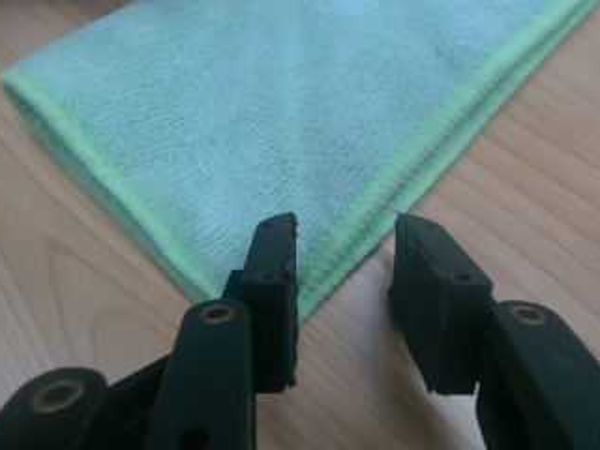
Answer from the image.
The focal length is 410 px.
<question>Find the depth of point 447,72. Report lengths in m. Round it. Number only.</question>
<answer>0.13</answer>
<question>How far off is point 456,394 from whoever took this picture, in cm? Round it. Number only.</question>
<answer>7</answer>
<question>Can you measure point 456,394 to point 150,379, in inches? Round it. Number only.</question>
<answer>2</answer>
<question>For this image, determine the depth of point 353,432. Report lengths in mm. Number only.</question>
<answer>97</answer>
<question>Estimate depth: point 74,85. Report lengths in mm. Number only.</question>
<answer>130</answer>
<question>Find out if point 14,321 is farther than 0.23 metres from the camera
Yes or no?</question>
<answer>No</answer>
